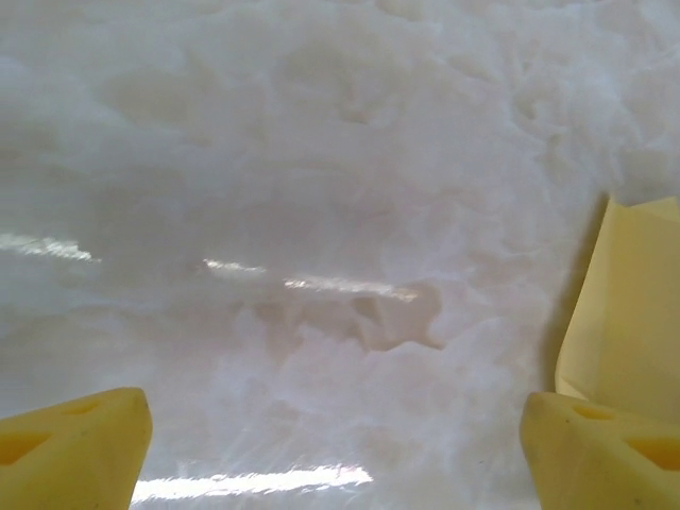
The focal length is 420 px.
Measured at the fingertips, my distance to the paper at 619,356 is 16.1 centimetres.
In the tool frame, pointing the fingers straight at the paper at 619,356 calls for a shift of 12.9 centimetres right and 5.1 centimetres down.
